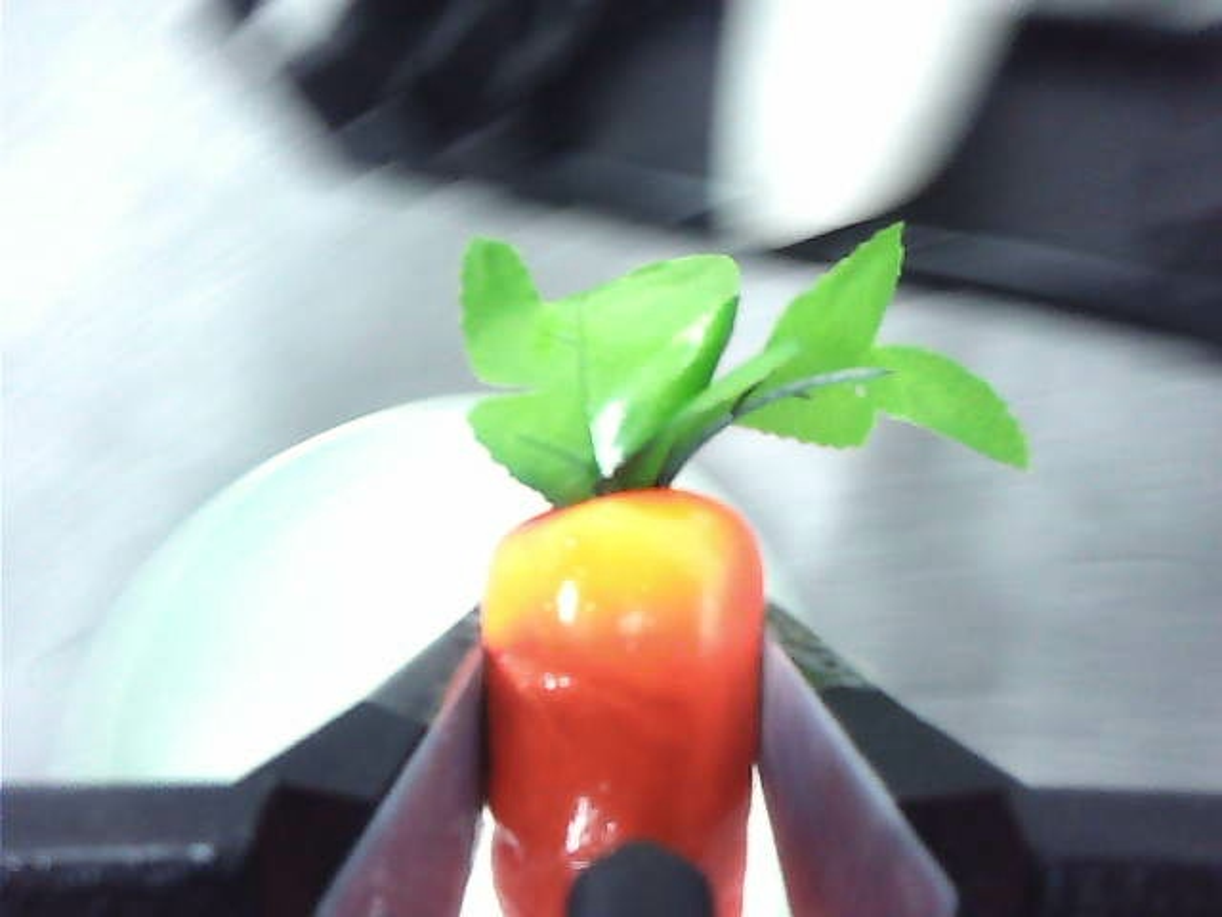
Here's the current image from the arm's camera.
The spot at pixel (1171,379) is 0.0 cm above the table.
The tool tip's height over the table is 11.2 cm.
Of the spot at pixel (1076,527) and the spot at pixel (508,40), the spot at pixel (1076,527) is lower.
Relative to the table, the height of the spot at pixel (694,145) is 1.8 cm.
